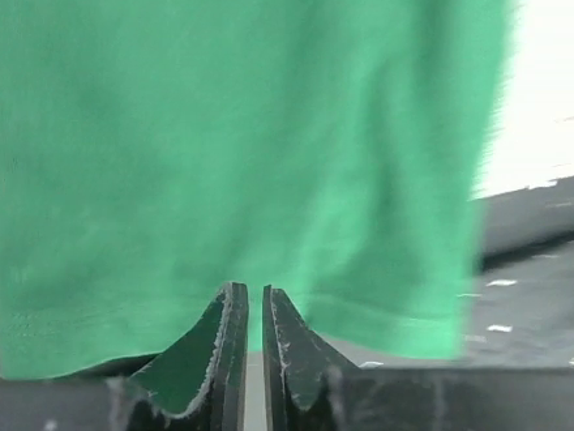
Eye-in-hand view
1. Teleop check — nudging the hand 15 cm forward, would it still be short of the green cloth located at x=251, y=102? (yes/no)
No
